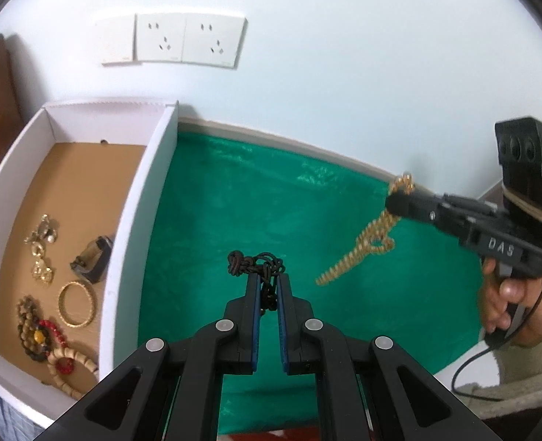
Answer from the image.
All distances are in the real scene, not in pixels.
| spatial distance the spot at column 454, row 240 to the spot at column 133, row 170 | 35 inches. |
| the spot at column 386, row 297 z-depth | 15 inches. |
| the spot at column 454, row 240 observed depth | 23 inches. |
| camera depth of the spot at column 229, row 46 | 10 inches. |
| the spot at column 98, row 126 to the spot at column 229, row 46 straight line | 11 inches. |
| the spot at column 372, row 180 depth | 19 inches. |
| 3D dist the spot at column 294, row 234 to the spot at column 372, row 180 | 10 inches. |
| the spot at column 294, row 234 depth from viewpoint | 15 inches. |
